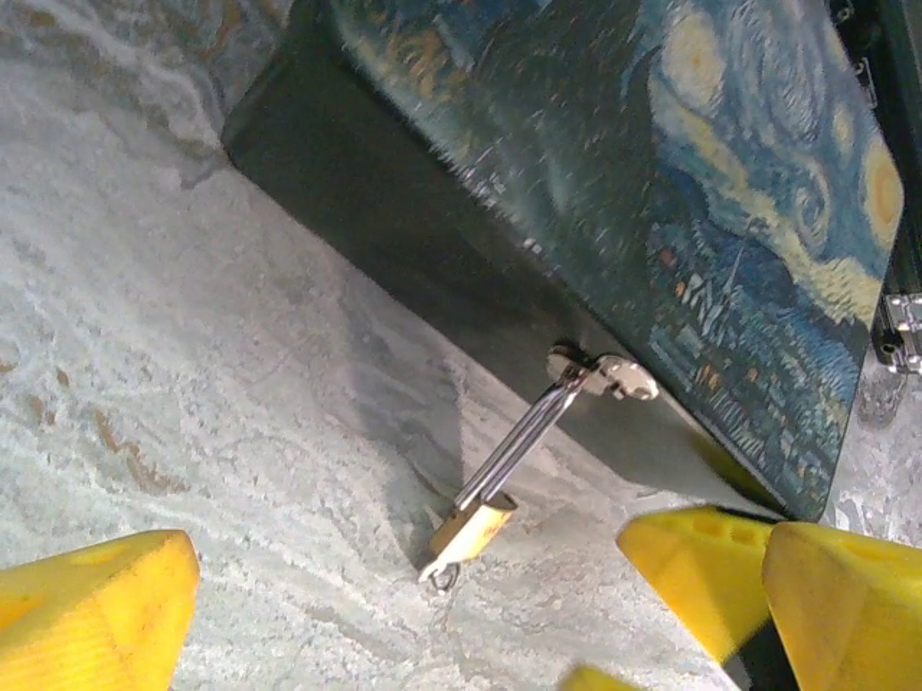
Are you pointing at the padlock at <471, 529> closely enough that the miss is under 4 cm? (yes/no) no
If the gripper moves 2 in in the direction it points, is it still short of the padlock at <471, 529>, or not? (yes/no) yes
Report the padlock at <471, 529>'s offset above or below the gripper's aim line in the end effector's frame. down: 7.7 cm
